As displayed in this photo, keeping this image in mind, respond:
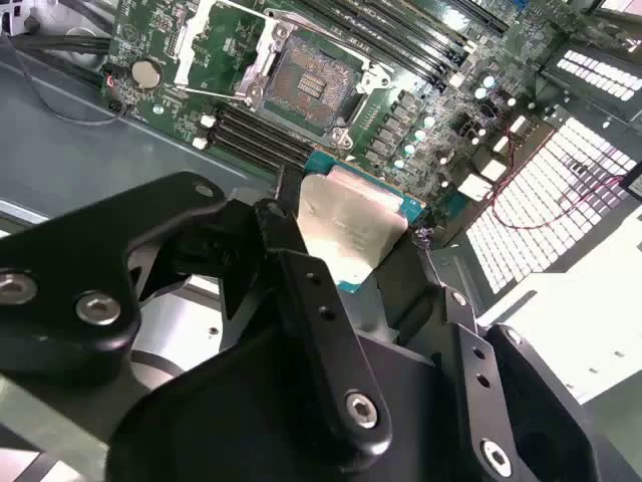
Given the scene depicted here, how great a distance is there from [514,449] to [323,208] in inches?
3.80

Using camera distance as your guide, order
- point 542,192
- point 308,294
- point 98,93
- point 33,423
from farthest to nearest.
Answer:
1. point 98,93
2. point 542,192
3. point 308,294
4. point 33,423

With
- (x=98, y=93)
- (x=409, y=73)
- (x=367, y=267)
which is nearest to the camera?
(x=367, y=267)

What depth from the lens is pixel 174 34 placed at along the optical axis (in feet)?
0.926

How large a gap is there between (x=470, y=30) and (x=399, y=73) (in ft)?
0.178

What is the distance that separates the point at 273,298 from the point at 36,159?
0.734 ft

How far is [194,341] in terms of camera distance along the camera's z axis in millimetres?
421

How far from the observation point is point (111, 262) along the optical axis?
2.75 inches

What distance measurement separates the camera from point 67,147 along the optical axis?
25.8 cm

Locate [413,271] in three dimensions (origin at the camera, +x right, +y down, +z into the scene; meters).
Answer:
(0.031, 0.011, 0.132)

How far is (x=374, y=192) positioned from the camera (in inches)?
6.00

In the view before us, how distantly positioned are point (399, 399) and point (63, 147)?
0.887ft

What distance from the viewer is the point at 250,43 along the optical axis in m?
0.284

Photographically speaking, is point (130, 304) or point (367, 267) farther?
point (367, 267)

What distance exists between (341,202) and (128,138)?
0.740ft

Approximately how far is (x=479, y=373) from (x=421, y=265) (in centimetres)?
4.9

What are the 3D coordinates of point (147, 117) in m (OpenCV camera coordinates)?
(-0.138, -0.097, 0.319)

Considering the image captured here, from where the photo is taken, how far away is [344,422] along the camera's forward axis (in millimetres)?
59

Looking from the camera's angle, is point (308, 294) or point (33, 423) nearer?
point (33, 423)

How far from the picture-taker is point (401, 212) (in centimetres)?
15.4

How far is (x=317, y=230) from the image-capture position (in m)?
0.147

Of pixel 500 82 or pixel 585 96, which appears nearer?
pixel 585 96

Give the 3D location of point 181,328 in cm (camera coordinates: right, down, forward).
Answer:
(-14.5, 9.4, 41.4)
